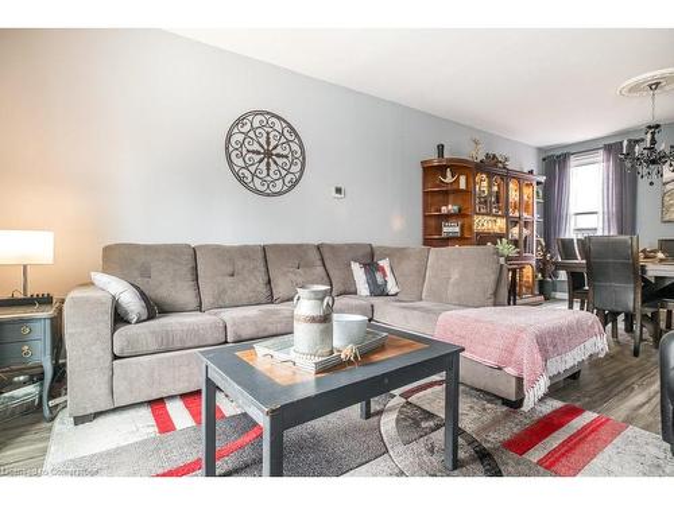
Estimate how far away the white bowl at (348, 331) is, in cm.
132.3
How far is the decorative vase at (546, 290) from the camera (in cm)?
571.5
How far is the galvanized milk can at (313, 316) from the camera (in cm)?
120.7
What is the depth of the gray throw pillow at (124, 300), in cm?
195.0
